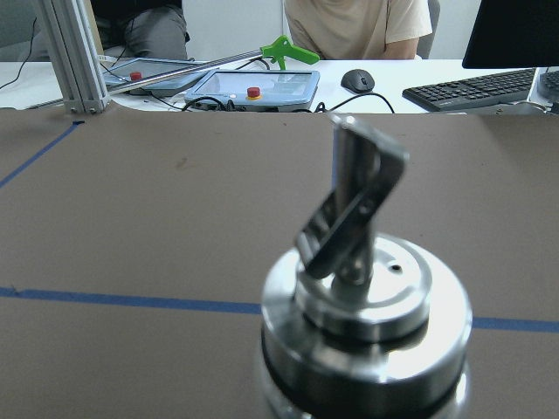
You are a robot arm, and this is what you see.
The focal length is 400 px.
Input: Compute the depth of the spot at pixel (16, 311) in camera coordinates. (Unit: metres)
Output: It's about 0.318m away.
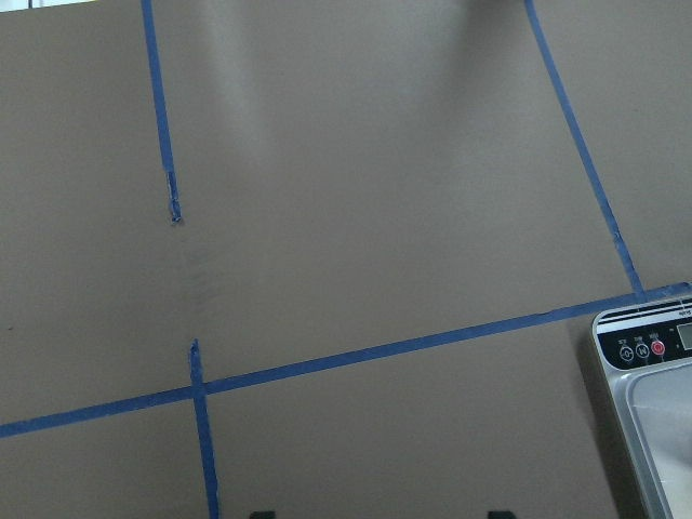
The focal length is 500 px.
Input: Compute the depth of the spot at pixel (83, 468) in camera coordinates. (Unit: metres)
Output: It's about 0.389m away.
